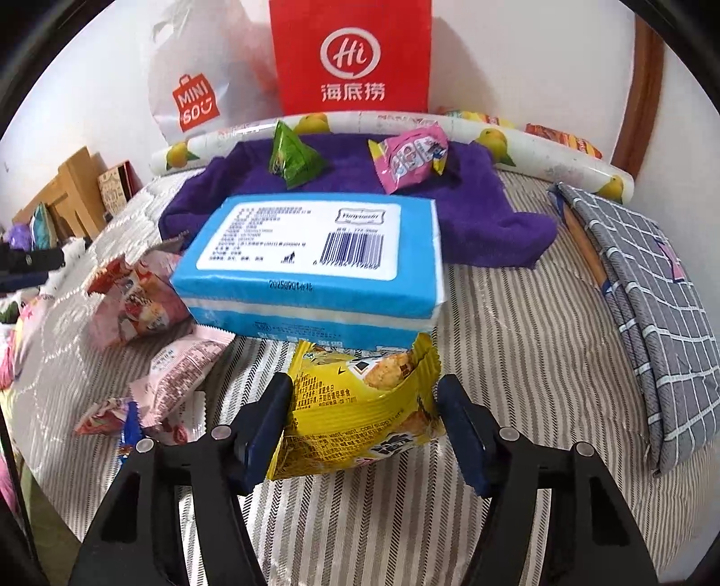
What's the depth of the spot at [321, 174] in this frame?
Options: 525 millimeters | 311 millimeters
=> 311 millimeters
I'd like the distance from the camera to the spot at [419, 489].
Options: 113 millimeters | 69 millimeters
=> 113 millimeters
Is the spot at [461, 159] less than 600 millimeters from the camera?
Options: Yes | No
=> Yes
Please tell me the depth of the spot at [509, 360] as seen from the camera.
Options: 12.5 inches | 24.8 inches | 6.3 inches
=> 6.3 inches
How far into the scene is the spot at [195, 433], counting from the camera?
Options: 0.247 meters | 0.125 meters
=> 0.125 meters
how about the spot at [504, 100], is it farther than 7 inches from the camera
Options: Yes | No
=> Yes
